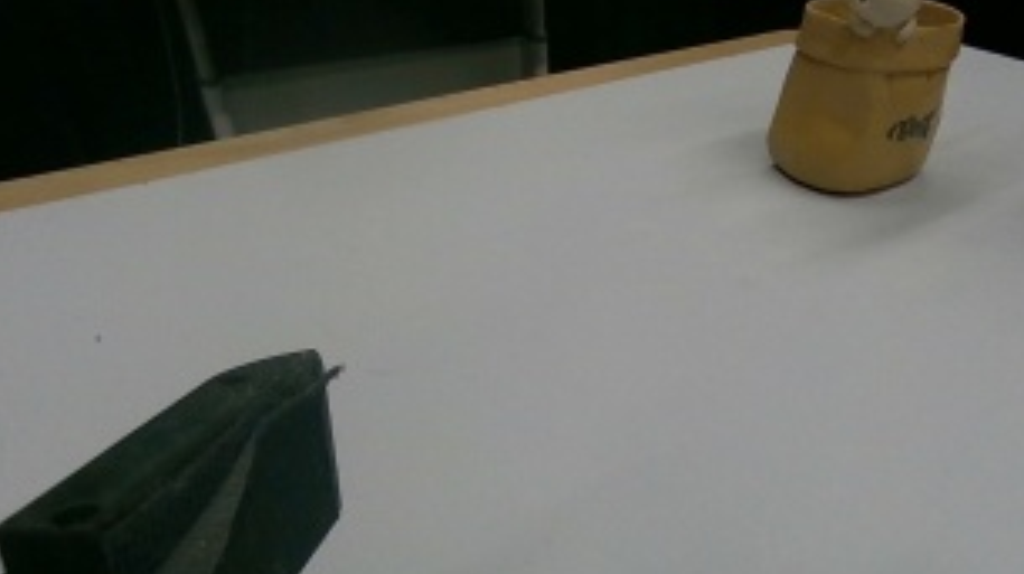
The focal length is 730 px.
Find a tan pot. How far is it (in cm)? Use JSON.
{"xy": [861, 92], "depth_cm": 32.5}
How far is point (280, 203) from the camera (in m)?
0.338
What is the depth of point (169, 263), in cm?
29.0
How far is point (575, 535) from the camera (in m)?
0.186
